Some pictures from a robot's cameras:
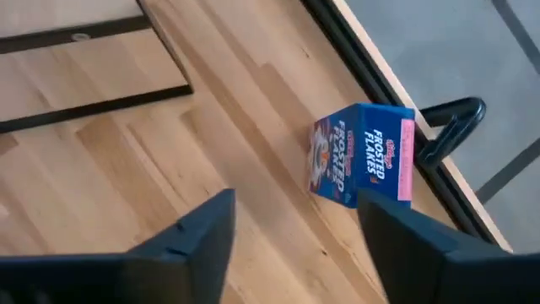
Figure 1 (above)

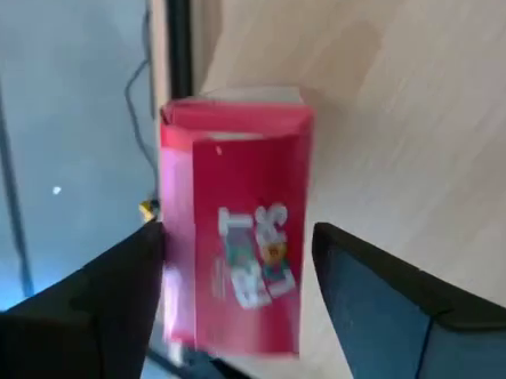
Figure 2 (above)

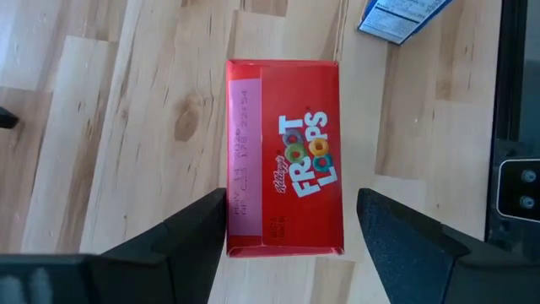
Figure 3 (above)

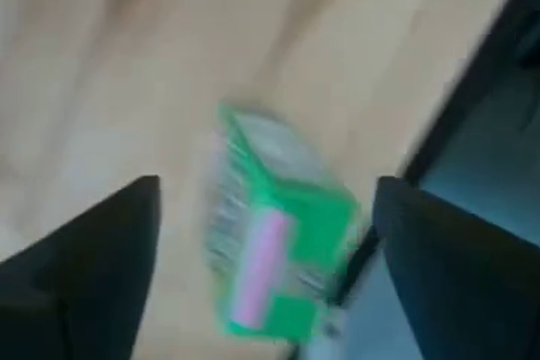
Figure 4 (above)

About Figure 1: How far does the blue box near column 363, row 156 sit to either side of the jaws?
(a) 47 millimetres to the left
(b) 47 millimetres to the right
(b)
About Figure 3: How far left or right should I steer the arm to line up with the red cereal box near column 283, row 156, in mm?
6 millimetres to the left
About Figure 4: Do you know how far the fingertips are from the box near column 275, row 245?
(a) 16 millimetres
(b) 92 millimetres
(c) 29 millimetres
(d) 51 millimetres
(b)
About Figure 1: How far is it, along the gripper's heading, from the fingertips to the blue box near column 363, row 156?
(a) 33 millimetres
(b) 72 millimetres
(b)
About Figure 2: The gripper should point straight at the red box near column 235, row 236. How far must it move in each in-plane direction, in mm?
4 millimetres to the left, 10 millimetres up
